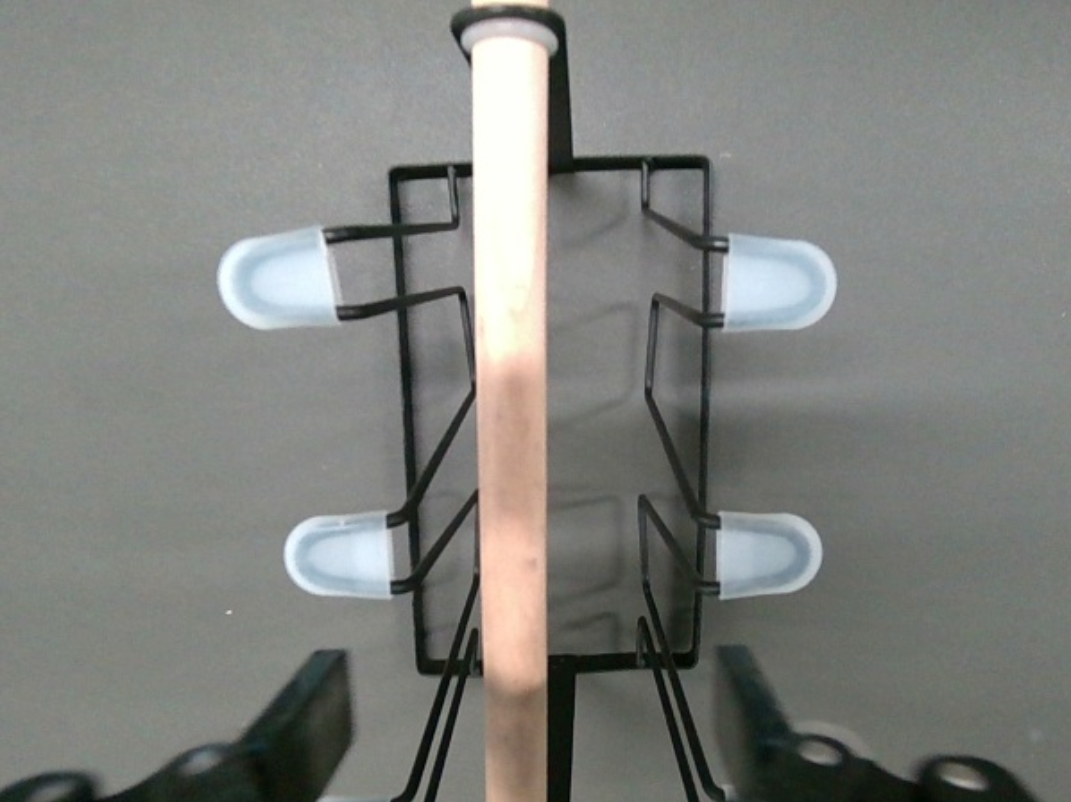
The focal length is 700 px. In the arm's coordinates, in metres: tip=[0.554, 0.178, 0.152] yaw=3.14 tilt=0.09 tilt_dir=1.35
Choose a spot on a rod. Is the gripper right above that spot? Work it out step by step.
Rod: at (514, 394)
Where the gripper would land: (535, 699)
Gap right in the picture ≈ 0.000 m
Gap up in the picture ≈ 0.075 m
Picture right, in the arm's axes = (cos(yaw), sin(yaw)) = (cos(3.14), sin(3.14)) = (-1.000, 0.002)
Picture up, in the arm's axes = (-sin(yaw), cos(yaw)) = (-0.002, -1.000)
Move = gap right × picture right + gap up × picture up = 0.000 × (-1.000, 0.002) + 0.075 × (-0.002, -1.000) = (0.000, -0.075) m
Goal = tip + move = (0.554, 0.178) + (0.000, -0.075) = (0.554, 0.103) m
Length of the move = √(0.000² + (-0.075)²) = 0.075 m
Lined up (within 0.02 m)? 0.075 ≥ 0.02, so no
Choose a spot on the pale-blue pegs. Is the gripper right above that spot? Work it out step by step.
Pale-blue pegs: at (274, 283)
Where the gripper would land: (535, 699)
Gap right in the picture ≈ -0.051 m
Gap up in the picture ≈ 0.097 m
Picture right, in the arm's axes = (cos(yaw), sin(yaw)) = (cos(3.14), sin(3.14)) = (-1.000, 0.002)
Picture up, in the arm's axes = (-sin(yaw), cos(yaw)) = (-0.002, -1.000)
Move = gap right × picture right + gap up × picture up = -0.051 × (-1.000, 0.002) + 0.097 × (-0.002, -1.000) = (0.051, -0.097) m
Goal = tip + move = (0.554, 0.178) + (0.051, -0.097) = (0.605, 0.081) m
Length of the move = √(0.051² + (-0.097)²) = 0.110 m
Lined up (within 0.02 m)? 0.110 ≥ 0.02, so no
